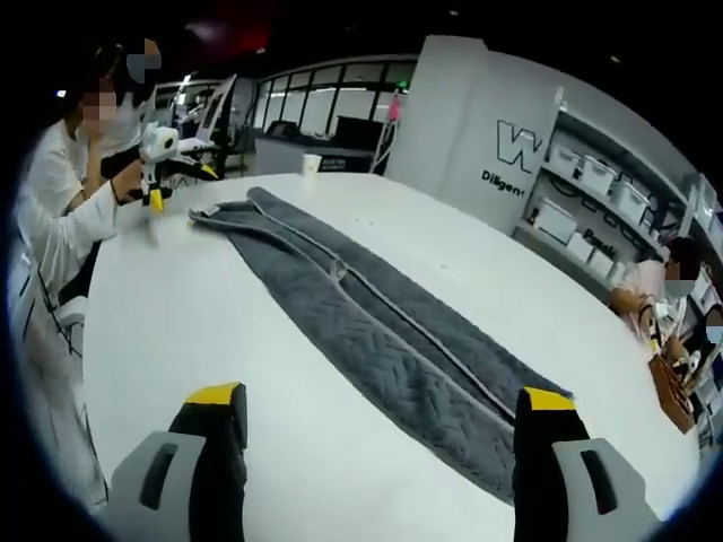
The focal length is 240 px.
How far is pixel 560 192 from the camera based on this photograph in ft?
5.81

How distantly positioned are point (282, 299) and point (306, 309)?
34mm

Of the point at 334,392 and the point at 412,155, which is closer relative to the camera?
the point at 334,392

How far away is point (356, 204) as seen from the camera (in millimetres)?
666

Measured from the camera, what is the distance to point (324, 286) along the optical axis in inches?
12.54

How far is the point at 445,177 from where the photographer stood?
2.46 meters

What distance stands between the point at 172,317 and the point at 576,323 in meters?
0.79

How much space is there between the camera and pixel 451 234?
669mm

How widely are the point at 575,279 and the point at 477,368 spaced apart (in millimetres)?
2504

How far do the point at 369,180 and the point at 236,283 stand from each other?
2.957 feet

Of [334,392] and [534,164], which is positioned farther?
[534,164]

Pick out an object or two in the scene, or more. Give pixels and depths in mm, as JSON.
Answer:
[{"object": "towel", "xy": [373, 328], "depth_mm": 278}, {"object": "paper cup", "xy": [312, 165], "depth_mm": 798}]

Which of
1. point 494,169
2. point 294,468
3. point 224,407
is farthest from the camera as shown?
point 494,169

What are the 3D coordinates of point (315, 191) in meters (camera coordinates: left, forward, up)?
(0.187, 0.697, 0.281)

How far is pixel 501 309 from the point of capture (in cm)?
39.5

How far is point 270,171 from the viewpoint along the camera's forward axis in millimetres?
2473

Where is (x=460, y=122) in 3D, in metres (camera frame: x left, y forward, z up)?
(-0.921, 2.066, 1.722)

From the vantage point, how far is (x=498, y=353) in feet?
0.92
